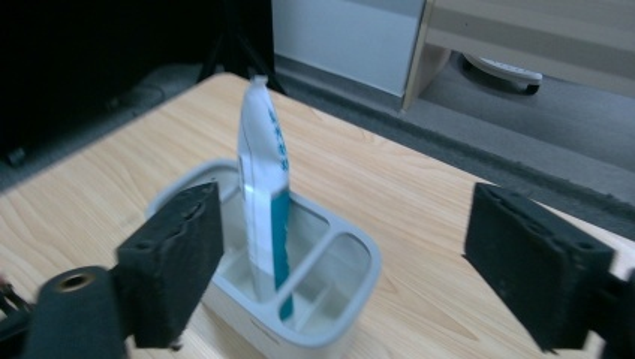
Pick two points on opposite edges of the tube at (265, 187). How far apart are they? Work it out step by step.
True span ≈ 3.2 cm
Edges: (242, 190), (289, 185)
Span in pixels = sqrt((289 - 242)^2 + (190 - 185)^2) = 47 px
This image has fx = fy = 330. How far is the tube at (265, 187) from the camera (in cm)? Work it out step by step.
Distance = focal length * true span / span in pixels = 330 * 3.2 / 47 = 22.5 cm
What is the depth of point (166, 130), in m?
0.451
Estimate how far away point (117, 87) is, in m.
1.404
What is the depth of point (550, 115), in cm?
147.1
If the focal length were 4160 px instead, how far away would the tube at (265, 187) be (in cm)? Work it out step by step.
Distance = focal length * true span / span in pixels = 4160 * 3.2 / 47 = 283.2 cm
